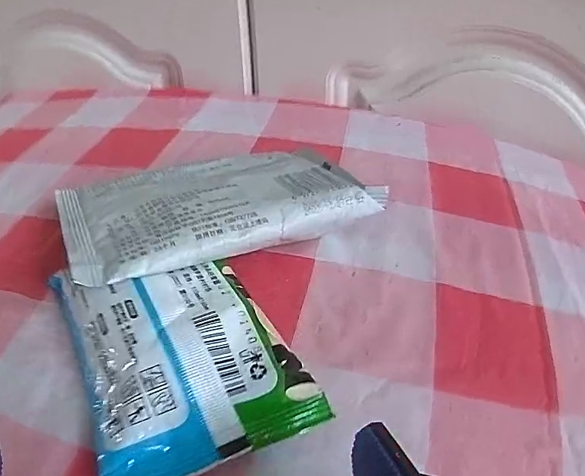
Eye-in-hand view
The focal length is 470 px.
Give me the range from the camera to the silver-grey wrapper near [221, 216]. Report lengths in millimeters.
196 millimeters.

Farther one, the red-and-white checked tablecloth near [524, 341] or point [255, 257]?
Point [255, 257].

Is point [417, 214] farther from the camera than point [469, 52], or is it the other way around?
Point [469, 52].

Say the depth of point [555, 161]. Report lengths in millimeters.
323 millimeters.

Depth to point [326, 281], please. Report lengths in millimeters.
208 millimeters.

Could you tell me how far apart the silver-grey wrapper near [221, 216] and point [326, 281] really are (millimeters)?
55 millimeters.

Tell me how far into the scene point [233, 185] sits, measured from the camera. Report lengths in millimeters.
218 millimeters.

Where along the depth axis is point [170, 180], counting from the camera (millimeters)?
228 millimeters.

